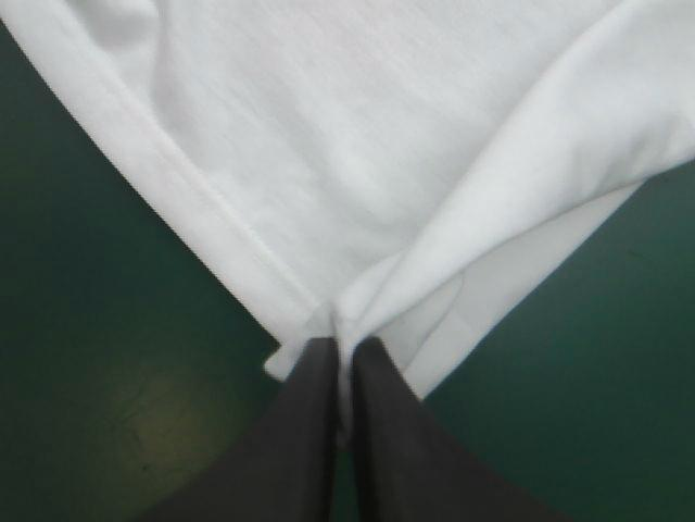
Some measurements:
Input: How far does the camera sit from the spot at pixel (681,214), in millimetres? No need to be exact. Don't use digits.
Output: One hundred eighty-five millimetres.
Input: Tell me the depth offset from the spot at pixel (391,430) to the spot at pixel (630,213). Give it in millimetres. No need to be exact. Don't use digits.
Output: One hundred seven millimetres.
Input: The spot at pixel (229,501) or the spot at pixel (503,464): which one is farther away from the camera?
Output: The spot at pixel (503,464).
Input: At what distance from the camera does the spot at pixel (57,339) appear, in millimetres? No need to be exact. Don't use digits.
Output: One hundred eighty-six millimetres.
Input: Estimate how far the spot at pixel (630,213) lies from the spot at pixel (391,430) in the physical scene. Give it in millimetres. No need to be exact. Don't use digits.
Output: One hundred forty-five millimetres.
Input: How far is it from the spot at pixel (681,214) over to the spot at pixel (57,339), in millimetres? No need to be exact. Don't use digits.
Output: Two hundred eighteen millimetres.
